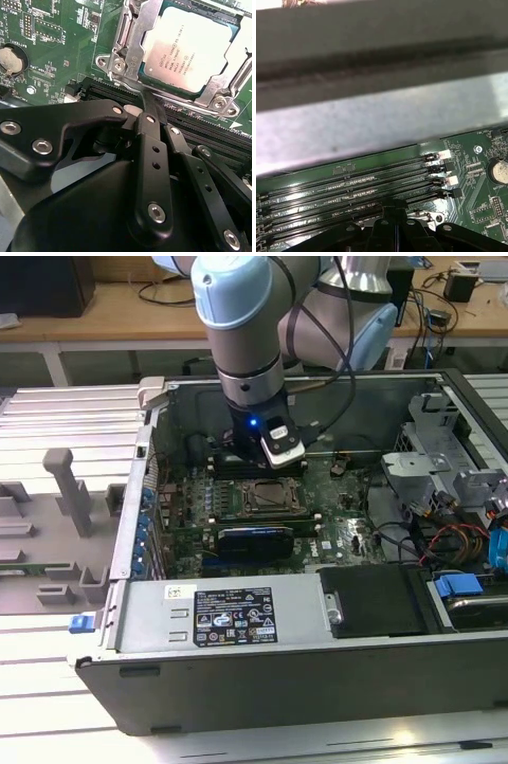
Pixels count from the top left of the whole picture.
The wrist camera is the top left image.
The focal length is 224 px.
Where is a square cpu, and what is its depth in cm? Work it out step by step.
Location: (189, 44)
Edges: (151, 37), (224, 65)
Apparent size = sqrt((224 - 151)^2 + (65 - 37)^2) = 78 px
True size: about 4.6 cm
Distance from the camera = focal length * true size / apparent size = 224 * 4.6 / 78 = 13.2 cm
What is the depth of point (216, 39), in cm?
12.1
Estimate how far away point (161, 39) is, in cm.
12.7
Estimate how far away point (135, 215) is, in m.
0.062
